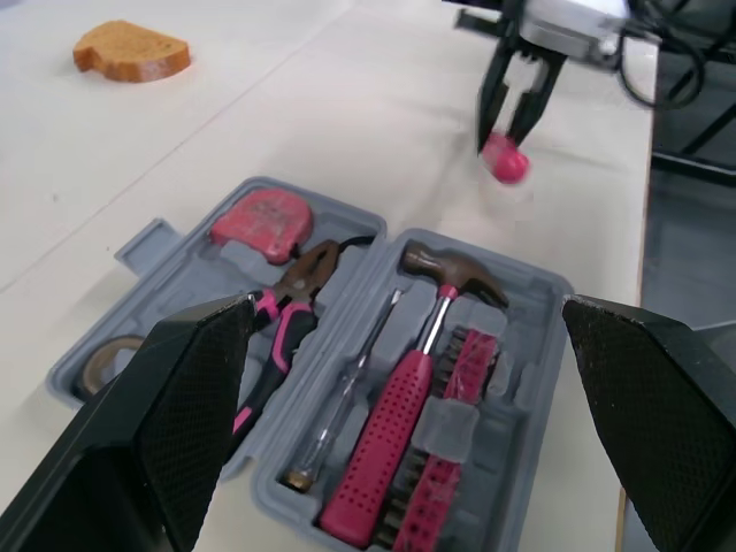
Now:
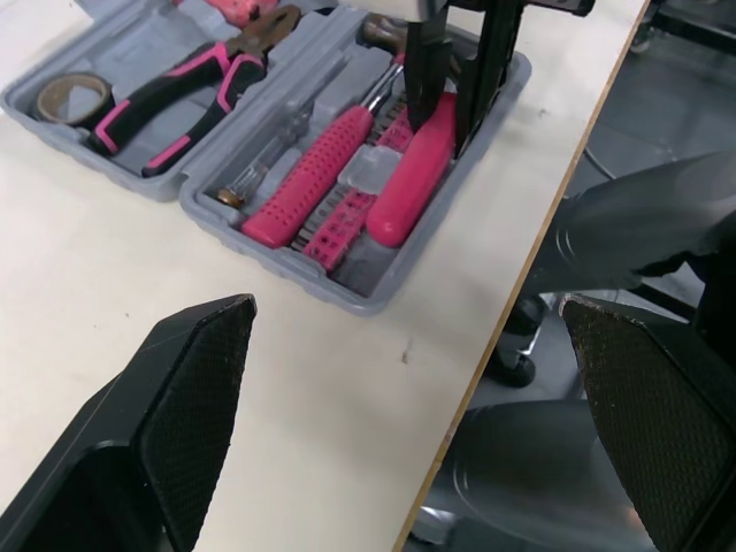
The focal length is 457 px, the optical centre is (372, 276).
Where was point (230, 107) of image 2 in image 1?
[288, 366]
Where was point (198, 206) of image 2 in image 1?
[273, 501]
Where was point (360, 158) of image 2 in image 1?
[431, 415]
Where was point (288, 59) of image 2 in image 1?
[337, 303]
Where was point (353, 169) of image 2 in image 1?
[427, 430]
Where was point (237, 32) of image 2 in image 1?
[280, 274]
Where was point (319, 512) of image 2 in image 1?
out of view
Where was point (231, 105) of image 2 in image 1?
[288, 363]
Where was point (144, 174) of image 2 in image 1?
hidden
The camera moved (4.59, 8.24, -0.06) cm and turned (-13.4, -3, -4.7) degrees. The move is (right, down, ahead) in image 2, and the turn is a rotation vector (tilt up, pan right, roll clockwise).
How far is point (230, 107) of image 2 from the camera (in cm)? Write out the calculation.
Match in image 1: (288, 366)
Lens distortion: small
Corrected for the turn = (288, 366) rotated by (13.4, 3, 4.7) degrees = (311, 252)
Shift in y = 252 - 107 = 145 px
Pixels from centre = 252 - 276 = -24 px
Depth = (focal length · move down - pixels from centre · move ahead) / shift = (457 · 8.24 - (-24) · (-0.06)) / 145 = (3765.68 - 1.44) / 145 = 3764.24 / 145 = 26.0 cm
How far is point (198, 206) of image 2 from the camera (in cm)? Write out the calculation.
Match in image 1: (273, 501)
Lens distortion: small
Corrected for the turn = (273, 501) rotated by (13.4, 3, 4.7) degrees = (292, 372)
Shift in y = 372 - 206 = 166 px
Pixels from centre = 372 - 276 = 96 px
Depth = (focal length · move down - pixels from centre · move ahead) / shift = (457 · 8.24 - 96 · (-0.06)) / 166 = (3765.68 - (-5.76)) / 166 = 3771.44 / 166 = 22.7 cm
